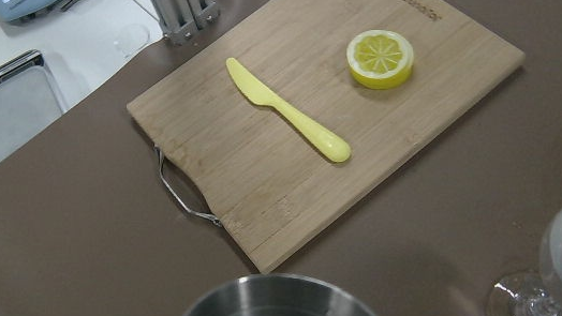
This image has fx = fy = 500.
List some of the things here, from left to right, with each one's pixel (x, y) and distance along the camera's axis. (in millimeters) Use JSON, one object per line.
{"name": "yellow knife", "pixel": [335, 148], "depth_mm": 467}
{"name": "yellow lemon slice", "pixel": [376, 59], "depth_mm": 501}

